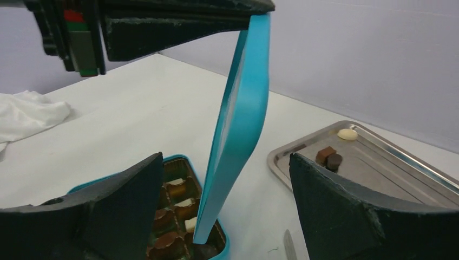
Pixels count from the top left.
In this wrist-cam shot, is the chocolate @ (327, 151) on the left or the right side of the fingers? Right
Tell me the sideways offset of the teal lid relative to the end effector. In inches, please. 0.3 inches right
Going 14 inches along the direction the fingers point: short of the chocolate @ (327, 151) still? No
